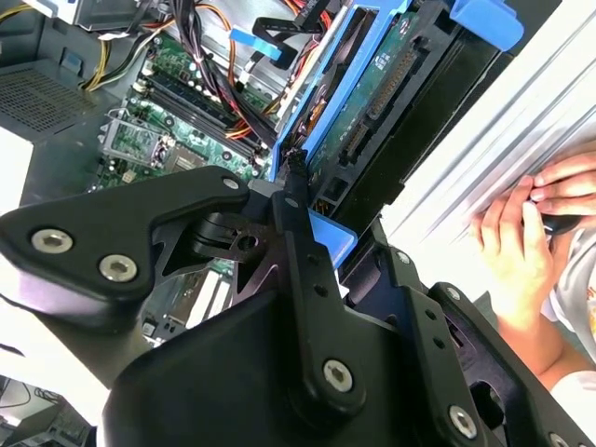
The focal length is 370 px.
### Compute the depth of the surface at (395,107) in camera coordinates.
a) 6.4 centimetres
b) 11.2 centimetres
b

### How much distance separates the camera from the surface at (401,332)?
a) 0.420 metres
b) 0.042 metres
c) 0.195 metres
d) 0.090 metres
d

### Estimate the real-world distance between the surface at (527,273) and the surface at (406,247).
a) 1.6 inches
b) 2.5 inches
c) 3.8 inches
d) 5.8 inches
d

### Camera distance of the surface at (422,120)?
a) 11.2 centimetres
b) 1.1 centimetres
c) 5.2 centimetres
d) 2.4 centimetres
a

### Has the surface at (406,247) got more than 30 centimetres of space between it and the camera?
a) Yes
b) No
a

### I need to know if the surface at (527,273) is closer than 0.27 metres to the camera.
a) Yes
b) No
b

